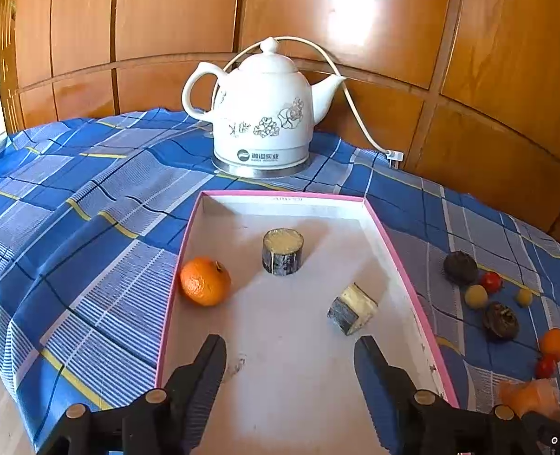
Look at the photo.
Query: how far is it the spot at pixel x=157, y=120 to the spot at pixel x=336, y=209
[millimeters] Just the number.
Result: 515
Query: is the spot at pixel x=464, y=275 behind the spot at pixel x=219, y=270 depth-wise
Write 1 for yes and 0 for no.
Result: 1
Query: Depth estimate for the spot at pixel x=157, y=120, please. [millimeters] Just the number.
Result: 606
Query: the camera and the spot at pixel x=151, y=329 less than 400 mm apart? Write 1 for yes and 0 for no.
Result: 1
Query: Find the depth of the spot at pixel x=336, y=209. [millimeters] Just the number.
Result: 324
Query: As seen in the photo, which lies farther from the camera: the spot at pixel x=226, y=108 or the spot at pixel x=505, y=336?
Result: spot at pixel x=226, y=108
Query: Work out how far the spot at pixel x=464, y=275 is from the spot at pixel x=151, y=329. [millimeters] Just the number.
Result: 312
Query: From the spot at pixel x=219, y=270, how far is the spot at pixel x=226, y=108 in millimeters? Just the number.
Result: 248
